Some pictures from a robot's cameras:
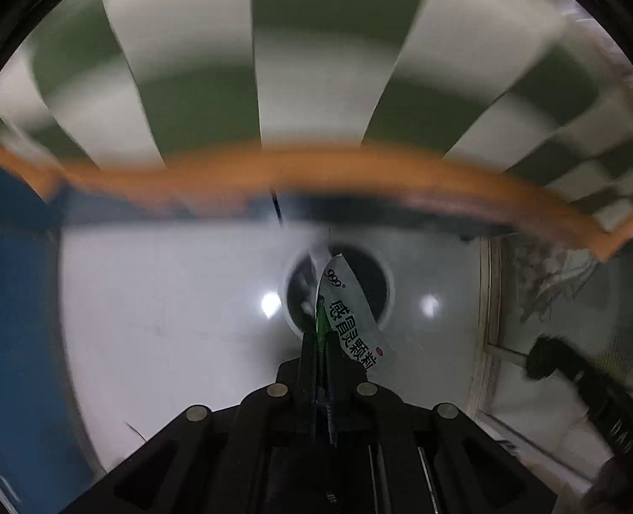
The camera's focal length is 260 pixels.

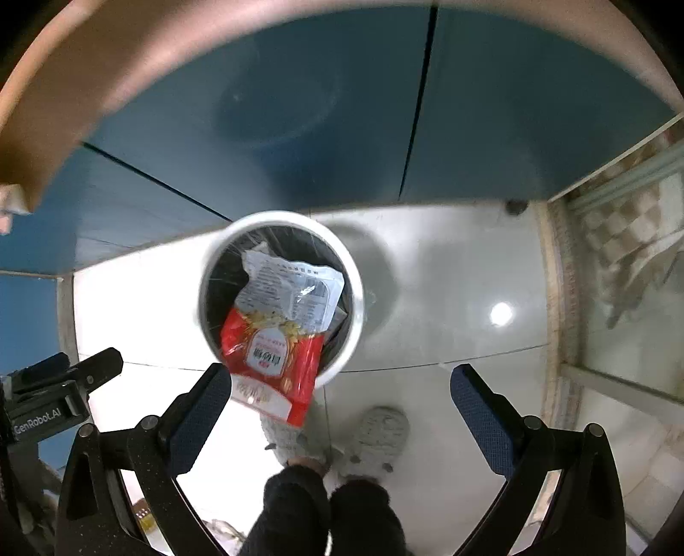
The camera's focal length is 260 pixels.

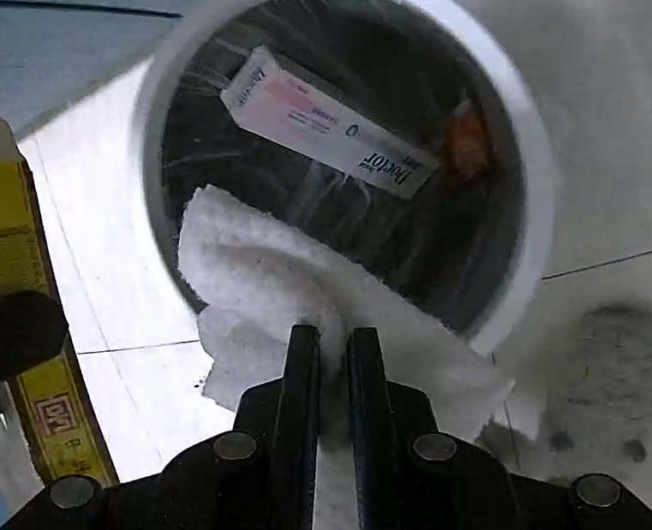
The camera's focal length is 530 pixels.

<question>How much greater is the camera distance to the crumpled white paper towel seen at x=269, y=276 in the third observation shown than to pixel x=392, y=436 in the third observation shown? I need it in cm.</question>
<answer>5.0 centimetres</answer>
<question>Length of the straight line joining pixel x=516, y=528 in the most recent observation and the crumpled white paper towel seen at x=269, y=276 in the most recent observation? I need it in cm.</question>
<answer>9.2 centimetres</answer>
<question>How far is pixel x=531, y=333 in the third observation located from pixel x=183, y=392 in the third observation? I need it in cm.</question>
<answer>48.6 centimetres</answer>
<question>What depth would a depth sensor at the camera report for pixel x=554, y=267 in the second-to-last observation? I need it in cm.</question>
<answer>51.9 centimetres</answer>
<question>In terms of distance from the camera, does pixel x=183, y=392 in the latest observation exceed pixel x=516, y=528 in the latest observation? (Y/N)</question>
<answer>Y</answer>
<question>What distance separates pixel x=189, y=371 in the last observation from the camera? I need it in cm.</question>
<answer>71.4 centimetres</answer>
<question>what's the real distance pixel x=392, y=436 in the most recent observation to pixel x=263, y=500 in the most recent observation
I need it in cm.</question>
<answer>2.5 centimetres</answer>
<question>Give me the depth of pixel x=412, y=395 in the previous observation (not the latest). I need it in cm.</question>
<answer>56.6 centimetres</answer>
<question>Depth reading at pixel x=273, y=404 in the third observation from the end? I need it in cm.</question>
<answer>6.8 centimetres</answer>
